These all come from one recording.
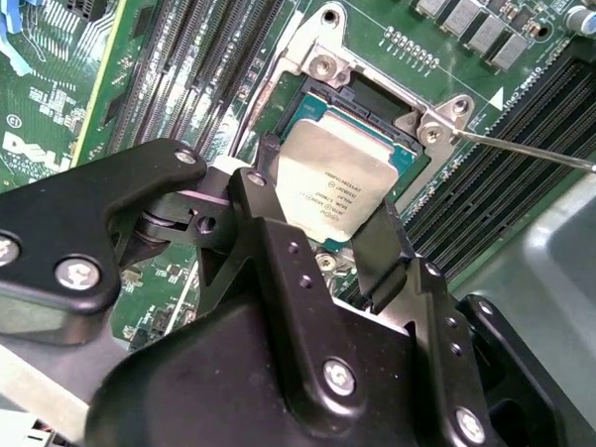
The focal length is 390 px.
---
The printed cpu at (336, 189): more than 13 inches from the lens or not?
No
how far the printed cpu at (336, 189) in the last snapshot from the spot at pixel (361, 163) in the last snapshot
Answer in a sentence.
Measured point to point, the printed cpu at (336, 189) in the last snapshot and the spot at pixel (361, 163) in the last snapshot are 0.5 inches apart.
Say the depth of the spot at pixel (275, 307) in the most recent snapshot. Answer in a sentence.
The spot at pixel (275, 307) in the most recent snapshot appears at a camera distance of 2.8 inches.
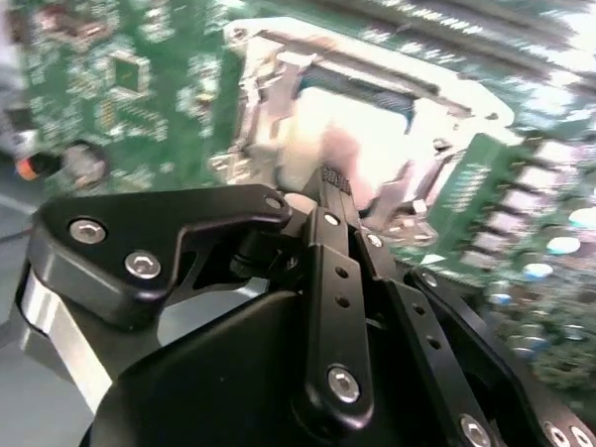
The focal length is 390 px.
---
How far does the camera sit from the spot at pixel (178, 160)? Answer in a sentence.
The camera sees the spot at pixel (178, 160) at a depth of 7.0 inches.
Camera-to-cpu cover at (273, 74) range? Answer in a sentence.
Along the camera's viewing axis, the cpu cover at (273, 74) is 5.5 inches out.
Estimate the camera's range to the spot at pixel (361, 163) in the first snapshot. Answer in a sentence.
The estimated depth of the spot at pixel (361, 163) in the first snapshot from the camera is 5.6 inches.
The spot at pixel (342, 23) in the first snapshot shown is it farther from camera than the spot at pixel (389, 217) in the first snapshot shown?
No
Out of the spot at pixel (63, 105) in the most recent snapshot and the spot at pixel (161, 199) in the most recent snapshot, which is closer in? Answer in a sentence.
Of the spot at pixel (63, 105) in the most recent snapshot and the spot at pixel (161, 199) in the most recent snapshot, the lower depth value goes to the spot at pixel (161, 199) in the most recent snapshot.
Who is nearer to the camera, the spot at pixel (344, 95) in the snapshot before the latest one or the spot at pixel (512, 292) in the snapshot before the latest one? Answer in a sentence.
Depth-wise, of the spot at pixel (344, 95) in the snapshot before the latest one and the spot at pixel (512, 292) in the snapshot before the latest one, the nearer is the spot at pixel (344, 95) in the snapshot before the latest one.
